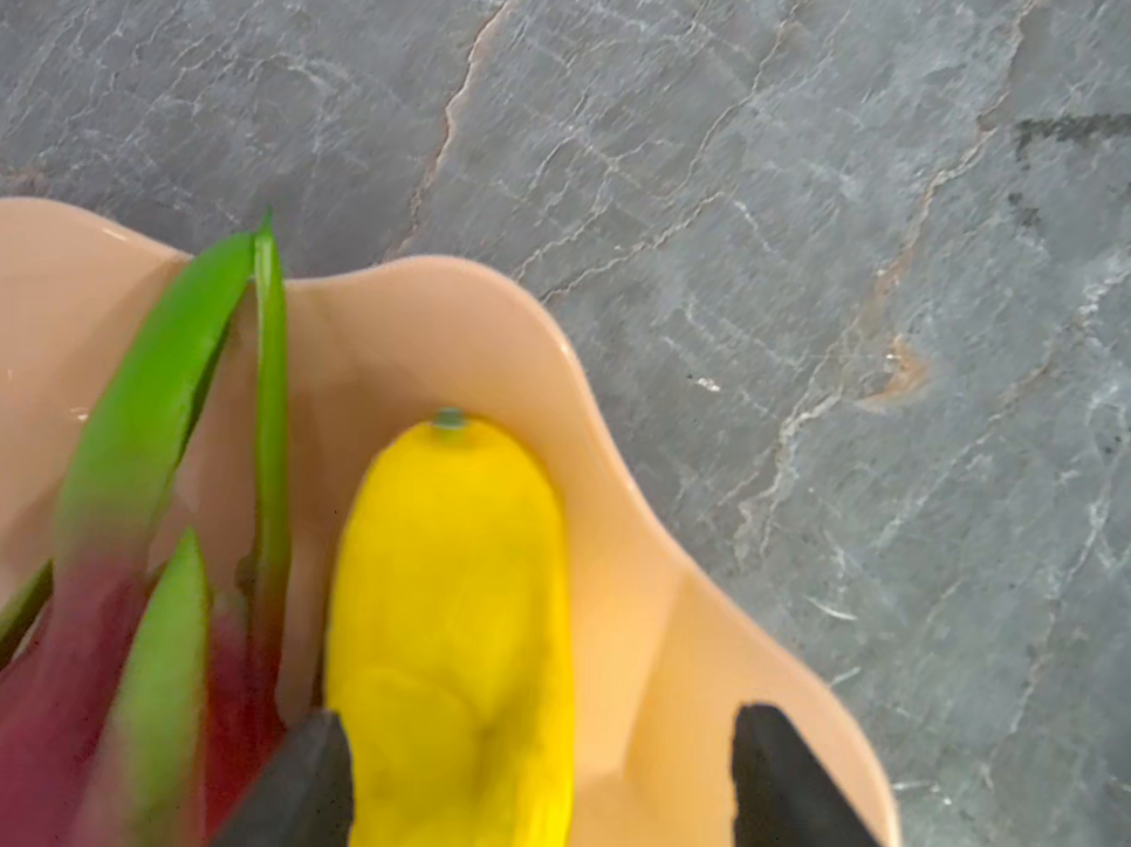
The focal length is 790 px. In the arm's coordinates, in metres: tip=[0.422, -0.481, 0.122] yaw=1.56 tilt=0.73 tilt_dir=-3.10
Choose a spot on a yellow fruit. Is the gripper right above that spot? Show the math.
Yellow fruit: pixel (450, 607)
Going straight down, the gripper lands at: (521, 709)
Gap right in the image ~ -0.011 m
Gap up in the image ~ 0.015 m
Image right, in the arm's axes = (cos(yaw), sin(yaw)) = (cos(1.56), sin(1.56)) = (0.011, 1.000)
Image up, in the arm's axes = (-sin(yaw), cos(yaw)) = (-1.000, 0.011)
Move = gap right * image right + gap up * image up = -0.011 * (0.011, 1.000) + 0.015 * (-1.000, 0.011) = (-0.015, -0.011) m
Target = tip + move = (0.422, -0.481) + (-0.015, -0.011) = (0.407, -0.492) m
Distance to move = sqrt((-0.015)**2 + (-0.011)**2) = 0.019 m
Lined up (within 0.02 m)? 0.019 < 0.02, so yes
